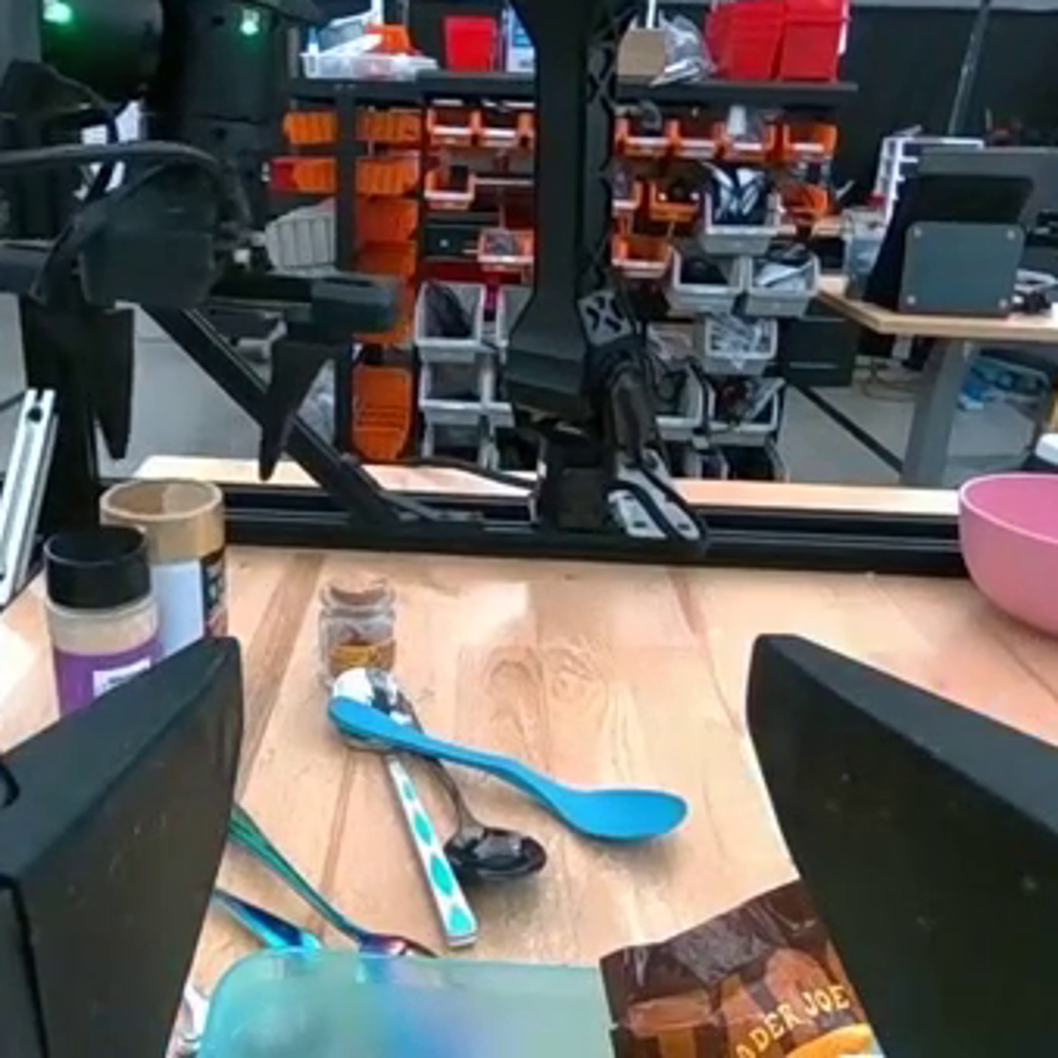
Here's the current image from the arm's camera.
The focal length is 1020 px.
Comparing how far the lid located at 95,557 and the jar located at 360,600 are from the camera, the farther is the jar.
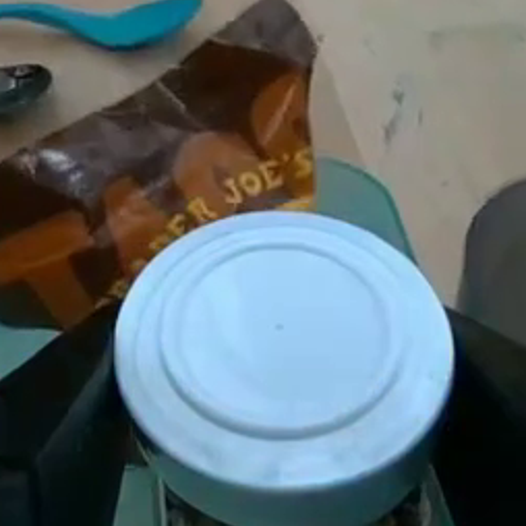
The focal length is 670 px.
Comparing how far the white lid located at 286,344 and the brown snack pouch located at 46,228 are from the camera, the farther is the brown snack pouch.
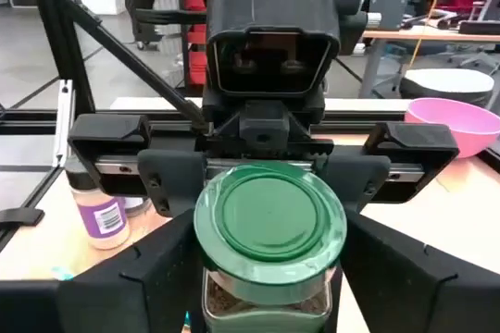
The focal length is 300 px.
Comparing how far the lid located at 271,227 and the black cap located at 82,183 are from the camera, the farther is the black cap.
